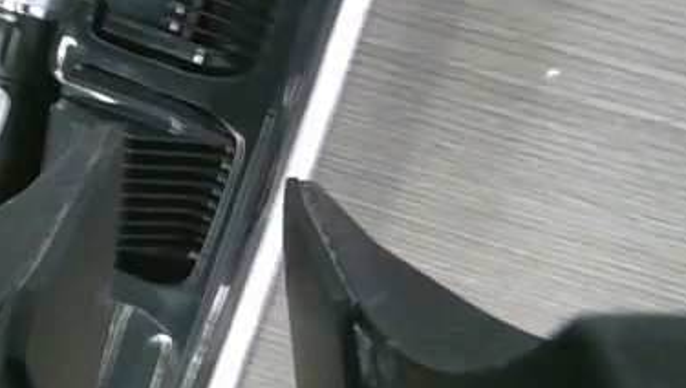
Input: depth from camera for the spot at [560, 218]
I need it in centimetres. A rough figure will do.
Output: roughly 27 centimetres
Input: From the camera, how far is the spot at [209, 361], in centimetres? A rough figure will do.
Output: roughly 22 centimetres
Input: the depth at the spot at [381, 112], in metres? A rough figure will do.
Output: roughly 0.27 metres
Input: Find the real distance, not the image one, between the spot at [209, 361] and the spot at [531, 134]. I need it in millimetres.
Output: roughly 128 millimetres
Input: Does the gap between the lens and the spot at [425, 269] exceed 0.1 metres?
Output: yes
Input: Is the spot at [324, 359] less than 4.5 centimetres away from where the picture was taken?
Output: no
